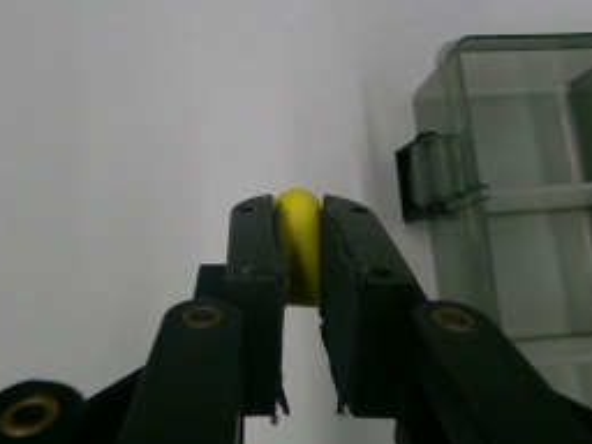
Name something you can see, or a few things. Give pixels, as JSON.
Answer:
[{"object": "box", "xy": [588, 209]}]

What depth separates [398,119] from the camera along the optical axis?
0.652 ft

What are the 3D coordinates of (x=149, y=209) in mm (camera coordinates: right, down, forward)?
(-54, -5, 180)

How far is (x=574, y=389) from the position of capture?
0.190 meters

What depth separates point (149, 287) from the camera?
176 mm

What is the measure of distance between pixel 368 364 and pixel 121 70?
15.8 centimetres

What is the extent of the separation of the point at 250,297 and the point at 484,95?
16.5 cm

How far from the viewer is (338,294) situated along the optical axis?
3.18 inches

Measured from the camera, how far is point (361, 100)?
19.8 centimetres

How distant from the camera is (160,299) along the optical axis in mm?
176

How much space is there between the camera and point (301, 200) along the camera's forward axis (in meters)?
0.092

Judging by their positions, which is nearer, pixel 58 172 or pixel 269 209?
pixel 269 209

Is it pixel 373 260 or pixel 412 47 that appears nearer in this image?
pixel 373 260

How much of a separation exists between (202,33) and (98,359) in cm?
12.9

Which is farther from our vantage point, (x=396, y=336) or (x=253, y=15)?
(x=253, y=15)

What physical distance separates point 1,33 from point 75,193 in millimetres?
72

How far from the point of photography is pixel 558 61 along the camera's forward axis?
0.179 meters

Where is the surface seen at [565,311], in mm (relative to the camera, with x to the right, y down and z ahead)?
(97, 32, 194)
